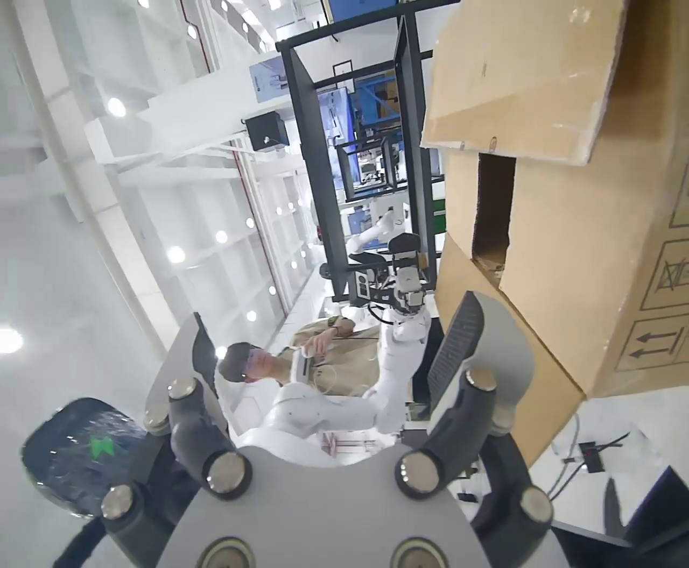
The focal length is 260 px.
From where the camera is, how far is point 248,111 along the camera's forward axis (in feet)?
9.426

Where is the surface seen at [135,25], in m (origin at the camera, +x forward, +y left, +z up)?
(2.866, 2.517, 3.225)

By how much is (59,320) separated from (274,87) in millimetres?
3165

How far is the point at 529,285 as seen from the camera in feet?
0.525

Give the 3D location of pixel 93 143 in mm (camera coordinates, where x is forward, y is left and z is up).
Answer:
(2381, 2403, 1365)

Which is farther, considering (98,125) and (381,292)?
(98,125)

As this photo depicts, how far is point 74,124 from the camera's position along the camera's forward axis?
2304 mm

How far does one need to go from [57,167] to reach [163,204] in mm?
1155

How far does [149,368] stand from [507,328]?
3872mm

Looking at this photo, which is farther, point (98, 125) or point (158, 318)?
point (158, 318)

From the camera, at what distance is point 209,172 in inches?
164.51

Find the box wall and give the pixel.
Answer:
(565, 242)

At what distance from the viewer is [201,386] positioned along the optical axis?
78 mm

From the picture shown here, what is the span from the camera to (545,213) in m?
0.136

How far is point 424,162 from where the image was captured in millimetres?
753

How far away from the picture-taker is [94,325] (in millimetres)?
2545

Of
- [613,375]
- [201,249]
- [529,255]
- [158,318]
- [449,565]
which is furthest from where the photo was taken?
[201,249]

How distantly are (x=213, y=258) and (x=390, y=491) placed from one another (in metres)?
4.616
